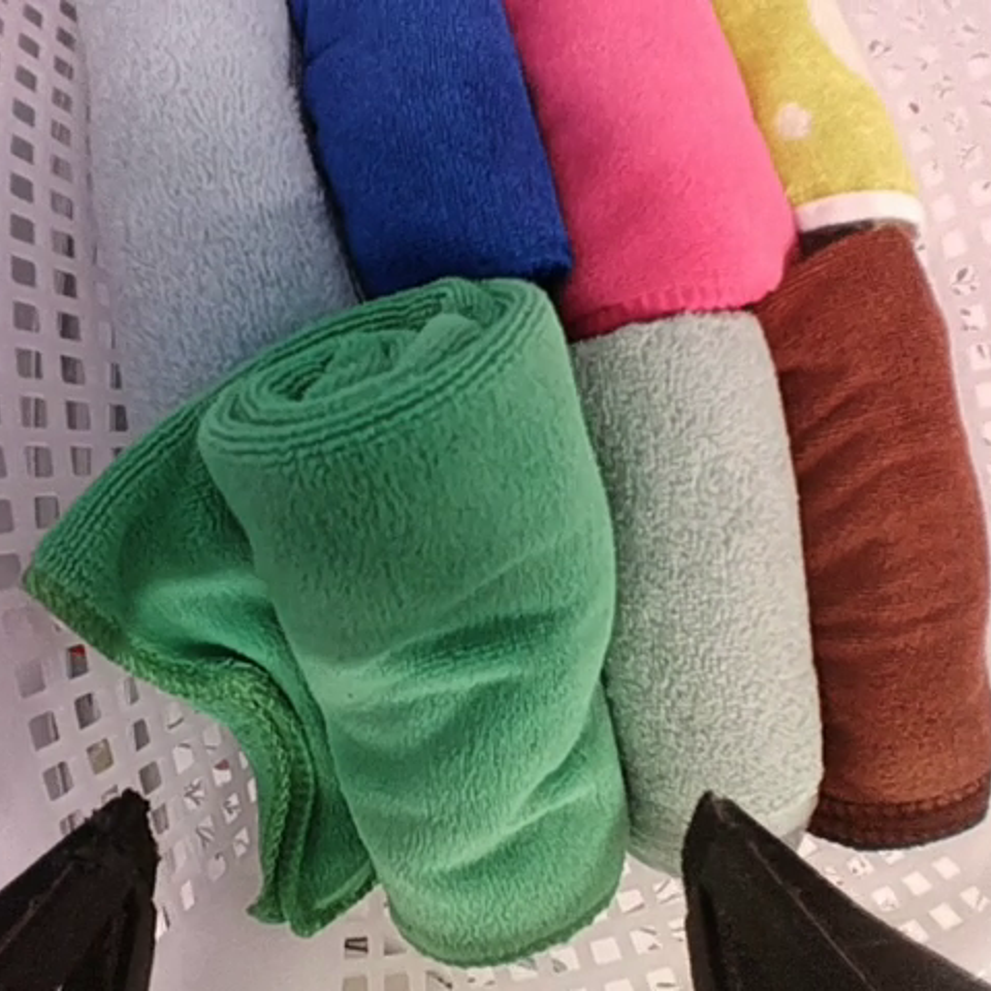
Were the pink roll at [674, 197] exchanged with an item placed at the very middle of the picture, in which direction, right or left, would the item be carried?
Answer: Right.
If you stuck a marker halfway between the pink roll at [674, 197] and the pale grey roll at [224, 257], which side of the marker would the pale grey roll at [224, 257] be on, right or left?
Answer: Left.
